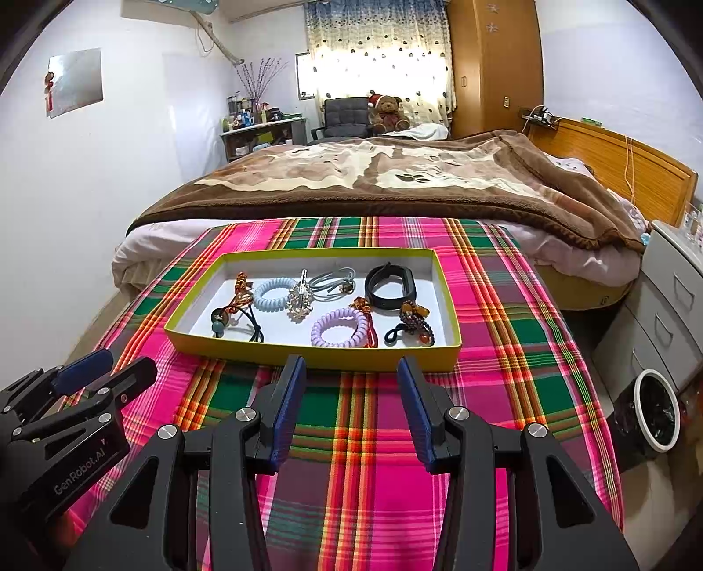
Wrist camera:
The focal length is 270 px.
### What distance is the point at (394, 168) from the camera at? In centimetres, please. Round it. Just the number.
100

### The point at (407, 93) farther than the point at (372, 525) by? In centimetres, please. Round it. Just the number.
189

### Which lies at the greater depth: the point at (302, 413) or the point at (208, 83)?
point at (208, 83)

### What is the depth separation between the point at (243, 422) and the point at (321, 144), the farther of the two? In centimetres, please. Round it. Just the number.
157

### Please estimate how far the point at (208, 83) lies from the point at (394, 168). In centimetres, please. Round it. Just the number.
205

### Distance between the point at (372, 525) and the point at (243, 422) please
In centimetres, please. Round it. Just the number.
13

